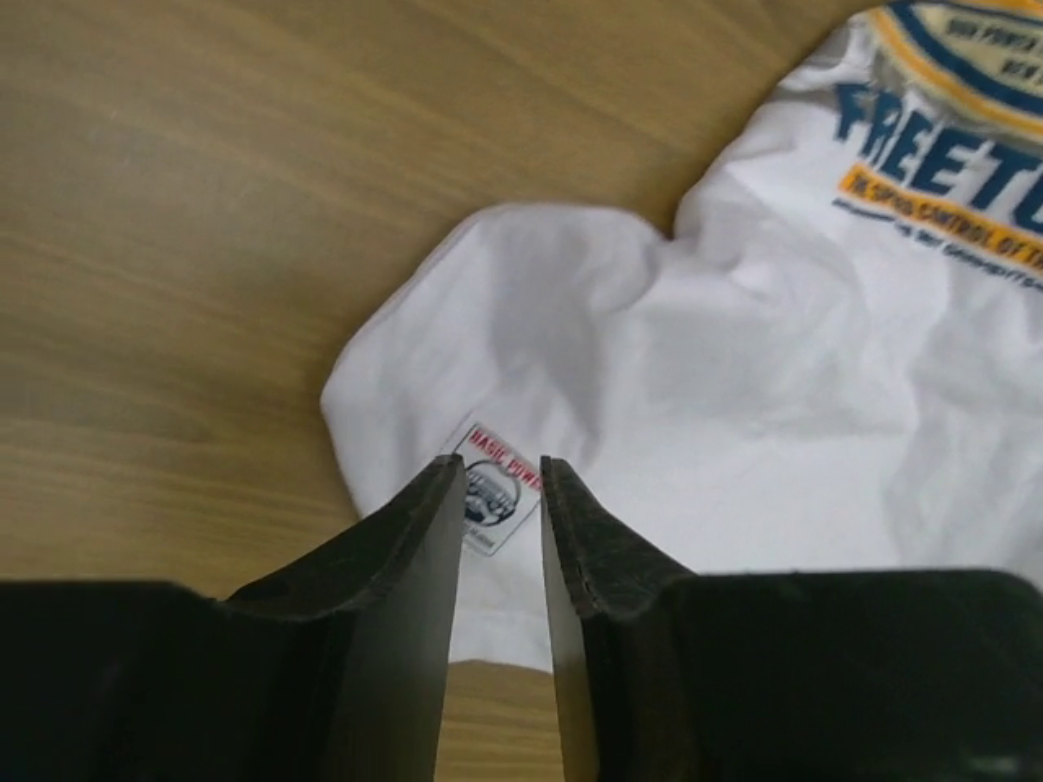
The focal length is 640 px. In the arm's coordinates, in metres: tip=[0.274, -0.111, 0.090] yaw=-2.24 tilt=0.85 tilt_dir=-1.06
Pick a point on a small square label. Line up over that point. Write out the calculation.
Small square label: pixel (506, 487)
Spot straight below the gripper: (422, 423)
Offset right in the image ≈ 0.028 m
Offset up in the image ≈ -0.025 m
Image right, in the arm's axes = (cos(yaw), sin(yaw)) = (cos(-2.24), sin(-2.24)) = (-0.620, -0.784)
Image up, in the arm's axes = (-sin(yaw), cos(yaw)) = (0.784, -0.620)
Move = offset right * image right + offset up * image up = 0.028 * (-0.620, -0.784) + (-0.025) * (0.784, -0.620) = (-0.037, -0.006) m
Goal = tip + move = (0.274, -0.111) + (-0.037, -0.006) = (0.237, -0.117) m
Length of the move = sqrt((-0.037)^2 + (-0.006)^2) = 0.037 m
Lined up to begin with (within 0.02 m)? 0.037 >= 0.02, so no
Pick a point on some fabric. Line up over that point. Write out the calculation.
Fabric: pixel (794, 383)
Spot straight below the gripper: (422, 423)
Offset right in the image ≈ 0.148 m
Offset up in the image ≈ 0.008 m
Image right, in the arm's axes = (cos(yaw), sin(yaw)) = (cos(-2.24), sin(-2.24)) = (-0.620, -0.784)
Image up, in the arm's axes = (-sin(yaw), cos(yaw)) = (0.784, -0.620)
Move = offset right * image right + offset up * image up = 0.148 * (-0.620, -0.784) + 0.008 * (0.784, -0.620) = (-0.085, -0.121) m
Goal = tip + move = (0.274, -0.111) + (-0.085, -0.121) = (0.189, -0.232) m
Length of the move = sqrt((-0.085)^2 + (-0.121)^2) = 0.148 m
Lined up to begin with (within 0.02 m)? 0.148 >= 0.02, so no
